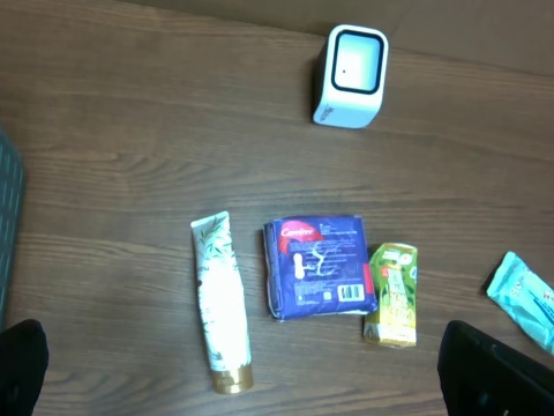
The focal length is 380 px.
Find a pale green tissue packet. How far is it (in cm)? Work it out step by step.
Position in the image: (547, 317)
Edge pixels: (517, 321), (548, 287)
Size in pixels = √((548 - 517)² + (321 - 287)²) = 46 px
True size ≈ 7.0 cm
Distance = focal length · true size / size in pixels = 380 · 7.0 / 46 = 57.8 cm
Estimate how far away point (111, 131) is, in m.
0.524
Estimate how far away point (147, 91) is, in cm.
54.7
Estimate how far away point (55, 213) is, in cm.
48.5
